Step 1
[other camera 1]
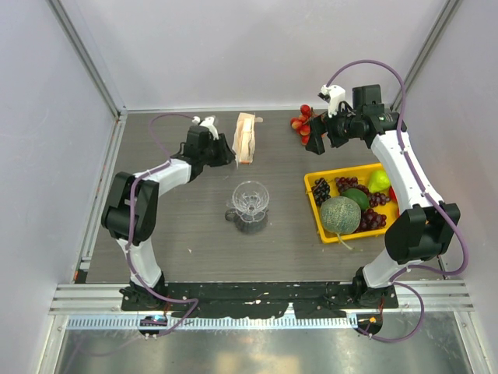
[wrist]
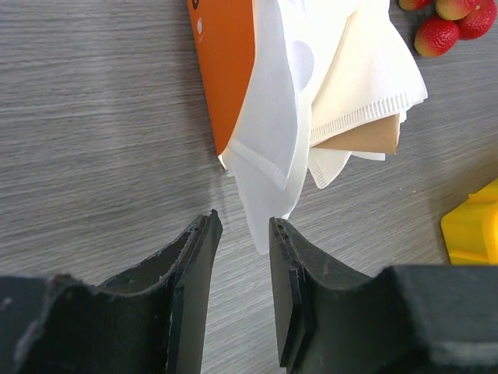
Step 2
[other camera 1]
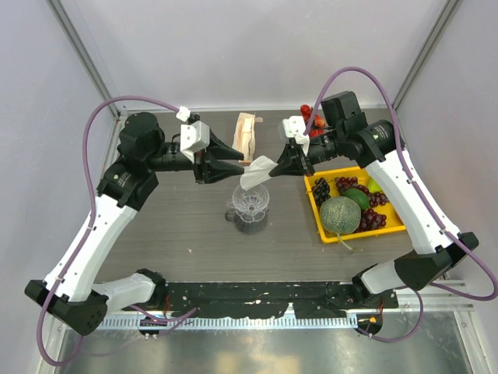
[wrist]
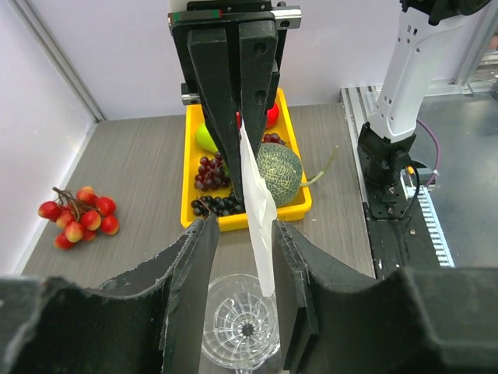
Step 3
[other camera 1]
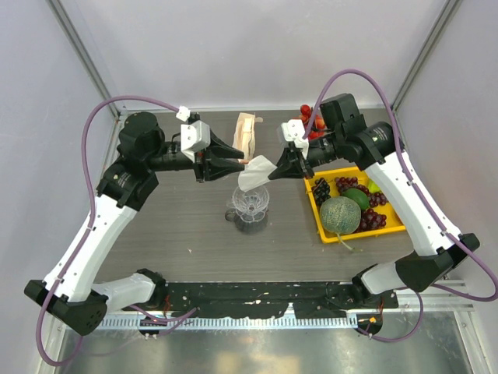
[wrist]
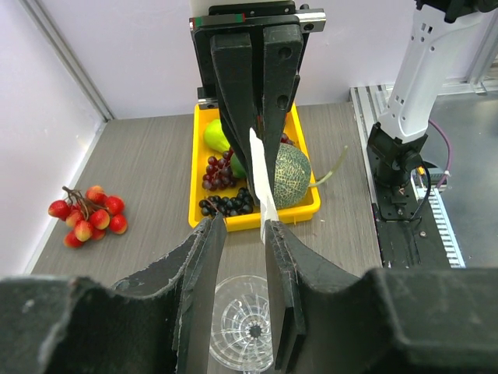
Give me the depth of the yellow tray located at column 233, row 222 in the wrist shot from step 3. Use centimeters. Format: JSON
{"estimate_cm": 56.3}
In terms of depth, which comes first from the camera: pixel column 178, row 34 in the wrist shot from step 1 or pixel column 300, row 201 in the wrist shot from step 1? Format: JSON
{"estimate": "pixel column 178, row 34 in the wrist shot from step 1"}
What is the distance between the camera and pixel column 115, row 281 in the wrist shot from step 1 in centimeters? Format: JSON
{"estimate_cm": 7.5}
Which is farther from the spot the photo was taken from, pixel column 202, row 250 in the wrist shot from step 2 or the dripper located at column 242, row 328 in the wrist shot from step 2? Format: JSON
{"estimate": "dripper located at column 242, row 328 in the wrist shot from step 2"}
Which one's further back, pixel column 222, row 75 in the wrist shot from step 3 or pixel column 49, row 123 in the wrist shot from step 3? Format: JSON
{"estimate": "pixel column 49, row 123 in the wrist shot from step 3"}
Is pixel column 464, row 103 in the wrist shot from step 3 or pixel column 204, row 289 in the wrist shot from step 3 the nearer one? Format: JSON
{"estimate": "pixel column 204, row 289 in the wrist shot from step 3"}
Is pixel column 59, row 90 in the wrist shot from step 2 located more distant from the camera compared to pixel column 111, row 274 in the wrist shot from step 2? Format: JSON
{"estimate": true}
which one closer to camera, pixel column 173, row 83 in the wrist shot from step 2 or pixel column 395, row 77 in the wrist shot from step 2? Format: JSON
{"estimate": "pixel column 395, row 77 in the wrist shot from step 2"}
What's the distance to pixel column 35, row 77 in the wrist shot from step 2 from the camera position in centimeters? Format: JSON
{"estimate_cm": 72.8}
